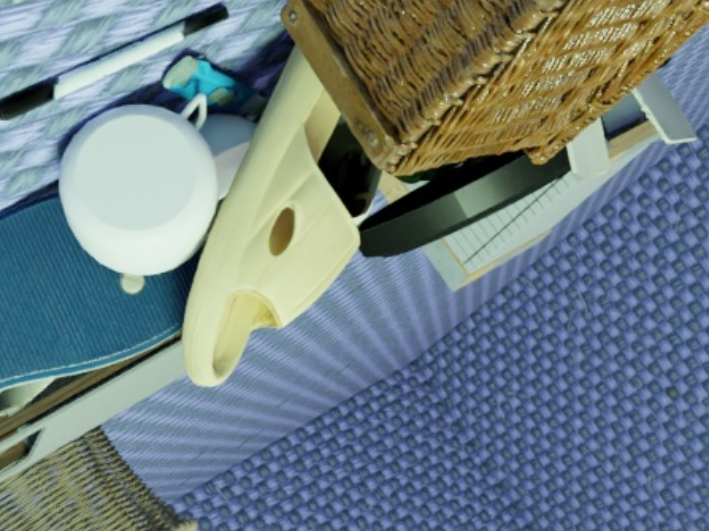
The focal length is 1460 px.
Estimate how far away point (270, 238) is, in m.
0.88
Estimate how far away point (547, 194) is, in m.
1.37
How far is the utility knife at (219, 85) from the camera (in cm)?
95.0
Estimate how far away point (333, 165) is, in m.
1.00
